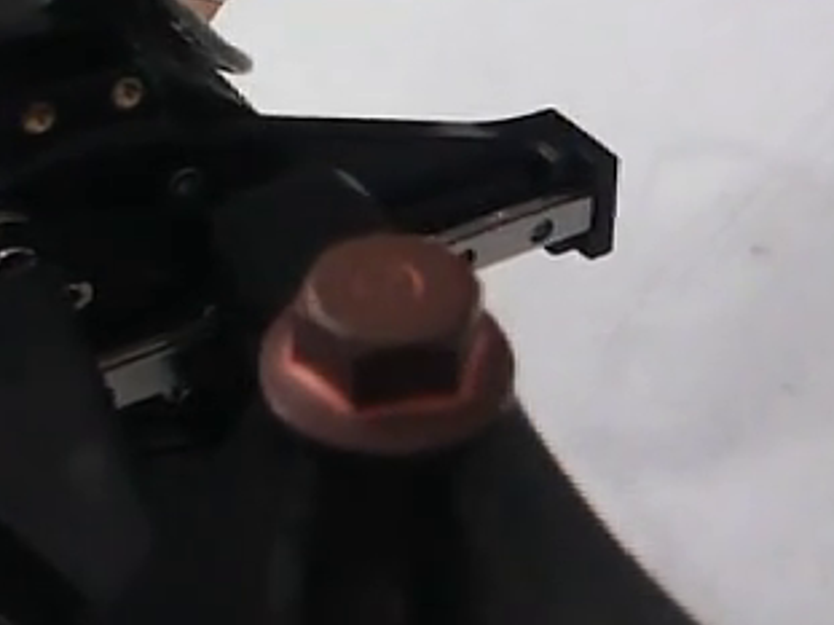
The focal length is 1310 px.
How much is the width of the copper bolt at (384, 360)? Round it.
I'd estimate 2 centimeters.
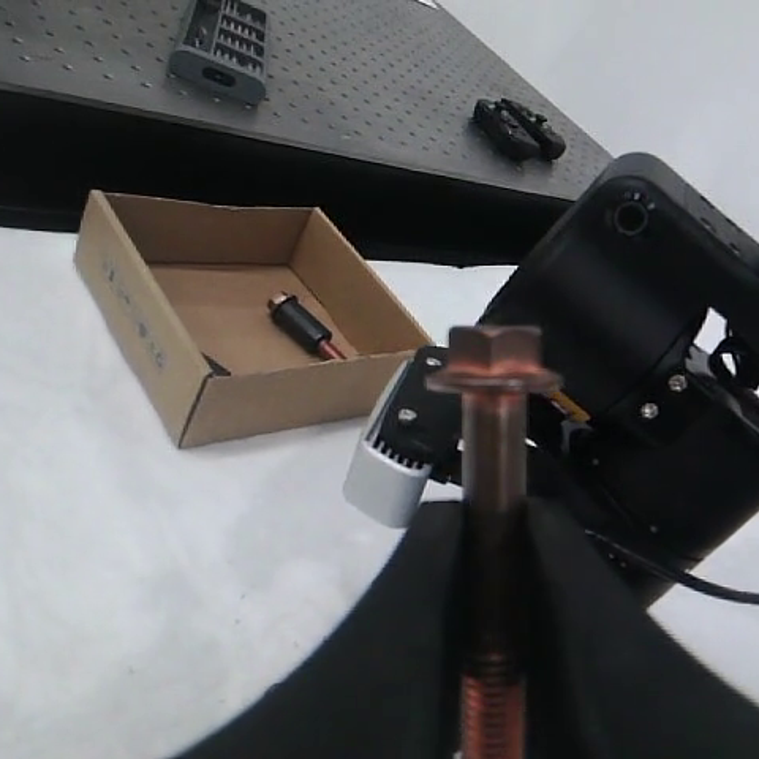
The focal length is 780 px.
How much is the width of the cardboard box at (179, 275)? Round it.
I'd estimate 18 centimeters.
